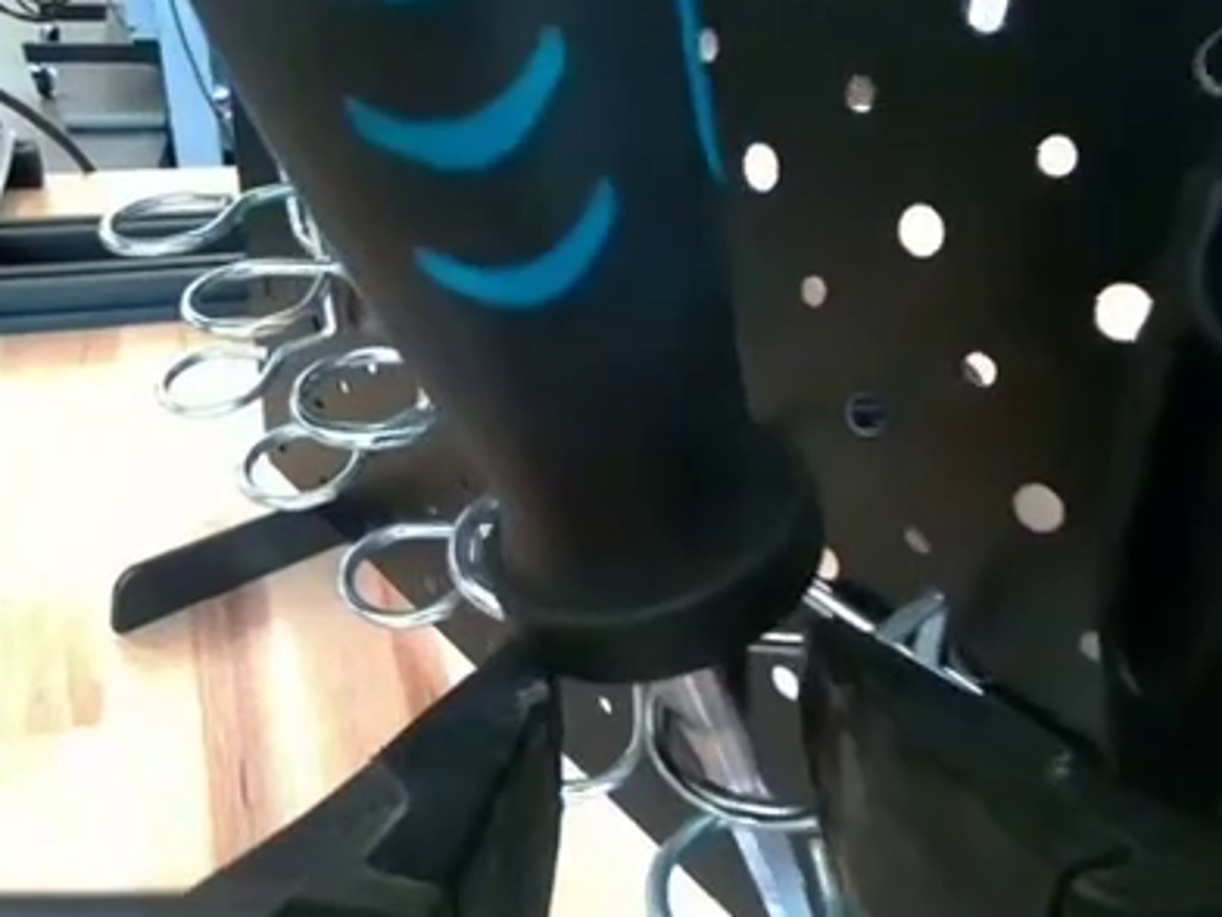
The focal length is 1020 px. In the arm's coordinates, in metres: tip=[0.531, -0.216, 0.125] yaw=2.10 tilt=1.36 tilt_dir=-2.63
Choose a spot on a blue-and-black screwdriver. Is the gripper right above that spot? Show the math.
Blue-and-black screwdriver: at (519, 263)
Where the gripper would land: (675, 678)
Gap right in the picture ≈ -0.019 m
Gap up in the picture ≈ -0.014 m, after correcting for the viewing angle (in raw pixels, the point is above the landing spot)
Picture right, in the arm's axes = (cos(yaw), sin(yaw)) = (cos(2.10), sin(2.10)) = (-0.505, 0.863)
Picture up, in the arm's axes = (-sin(yaw), cos(yaw)) = (-0.863, -0.505)
Move = gap right * picture right + gap up * picture up = -0.019 * (-0.505, 0.863) + (-0.014) * (-0.863, -0.505) = (0.022, -0.009) m
Target = tip + move = (0.531, -0.216) + (0.022, -0.009) = (0.553, -0.225) m
Distance to move = sqrt(0.022^2 + (-0.009)^2) = 0.024 m
Lined up (within 0.02 m)? 0.024 >= 0.02, so no
